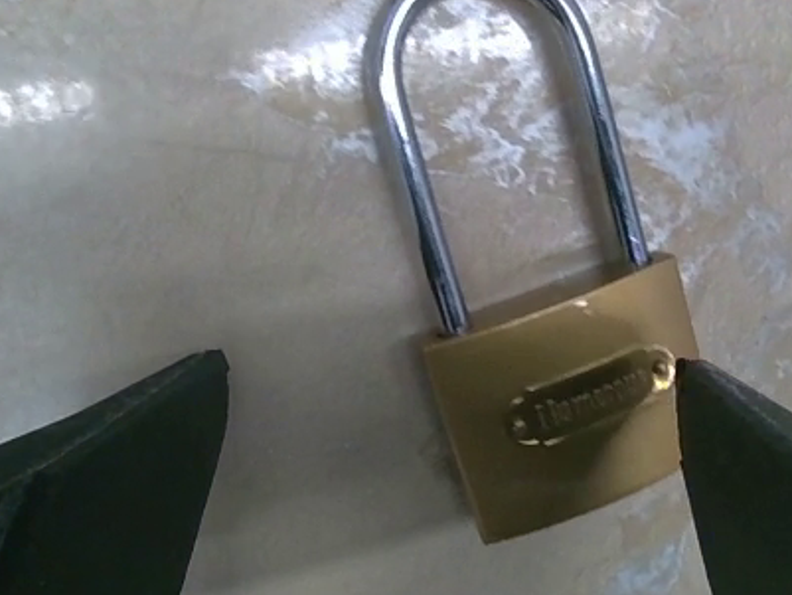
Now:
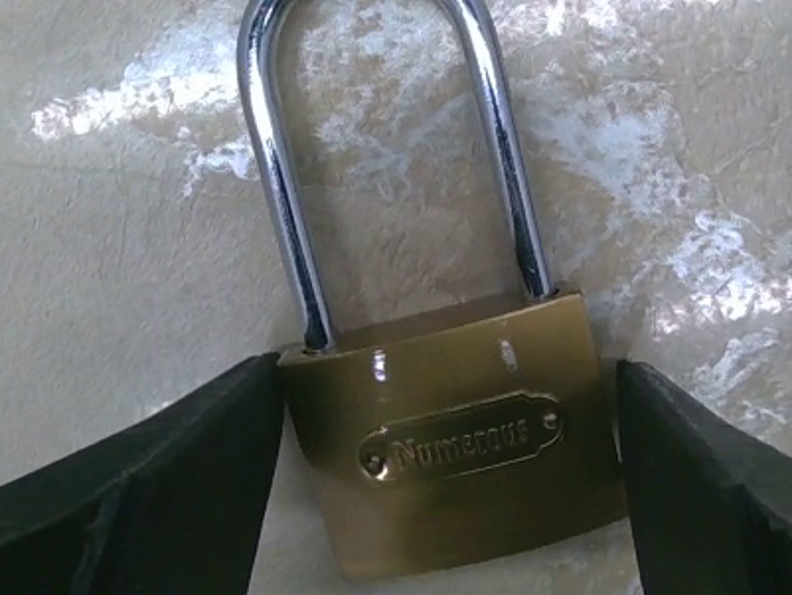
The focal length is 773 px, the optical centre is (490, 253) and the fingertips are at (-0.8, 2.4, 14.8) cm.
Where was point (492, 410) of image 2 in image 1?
[616, 365]
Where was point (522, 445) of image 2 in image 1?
[640, 393]
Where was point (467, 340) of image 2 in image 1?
[589, 307]
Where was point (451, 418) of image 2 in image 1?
[581, 373]
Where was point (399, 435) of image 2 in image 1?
[540, 398]
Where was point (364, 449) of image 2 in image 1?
[510, 414]
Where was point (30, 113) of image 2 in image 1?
[167, 90]
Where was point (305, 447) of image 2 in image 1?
[452, 417]
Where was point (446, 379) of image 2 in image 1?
[574, 343]
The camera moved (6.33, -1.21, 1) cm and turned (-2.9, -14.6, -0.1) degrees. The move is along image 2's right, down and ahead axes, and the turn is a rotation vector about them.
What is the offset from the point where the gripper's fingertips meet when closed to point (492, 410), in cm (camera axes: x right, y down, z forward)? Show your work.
Same point in image 1: (616, 365)
Lens distortion: small
Without the rotation = (616, 365) rotated by (2.9, 14.6, 0.1) degrees = (830, 333)
Parallax in x = 830 - 492 = 338 px
Pixels from centre = 830 - 490 = 340 px
Depth = (focal length · move right - pixels from centre · move ahead) / parallax = (773 · 6.33 - 340 · 1) / 338 = (4893.09 - 340) / 338 = 4553.09 / 338 = 13.5 cm
Right of the camera = (x - centre x) · depth / focal length = (492 - 490) · 13.5 / 773 = 0.0 cm
Down from the camera = (y - centre y) · depth / focal length = (410 - 253) · 13.5 / 773 = 2.7 cm
From the fingertips = (right, down, depth) - fingertips = (0.0, 2.7, 13.5) - (-0.8, 2.4, 14.8) = (0.8, 0.3, -1.3) cm
If I closed now, would that point be between the fingertips? yes
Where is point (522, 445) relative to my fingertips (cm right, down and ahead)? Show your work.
Same point in image 1: (640, 393)
Lens distortion: small
Without the rotation = (640, 393) rotated by (2.9, 14.6, 0.1) degrees = (858, 364)
Parallax in x = 858 - 522 = 336 px
Pixels from centre = 858 - 490 = 368 px
Depth = (focal length · move right - pixels from centre · move ahead) / parallax = (773 · 6.33 - 368 · 1) / 336 = (4893.09 - 368) / 336 = 4525.09 / 336 = 13.5 cm
Right of the camera = (x - centre x) · depth / focal length = (522 - 490) · 13.5 / 773 = 0.6 cm
Down from the camera = (y - centre y) · depth / focal length = (445 - 253) · 13.5 / 773 = 3.4 cm
From the fingertips = (right, down, depth) - fingertips = (0.6, 3.4, 13.5) - (-0.8, 2.4, 14.8) = (1.4, 1.0, -1.3) cm
If I closed now, would that point be between the fingertips? yes
